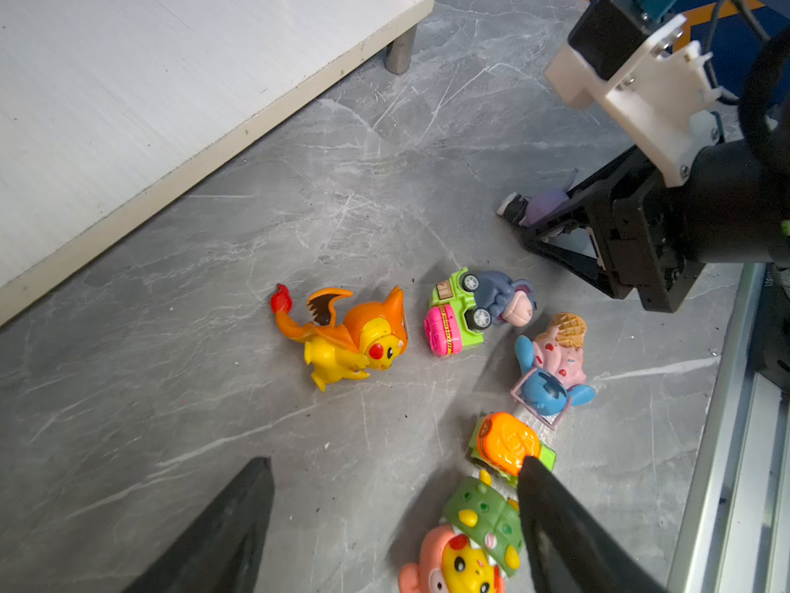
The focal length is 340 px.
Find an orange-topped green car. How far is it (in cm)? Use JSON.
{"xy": [505, 440], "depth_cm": 18.1}
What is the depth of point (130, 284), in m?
0.21
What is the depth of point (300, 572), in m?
0.17
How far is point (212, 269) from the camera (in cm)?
22.5
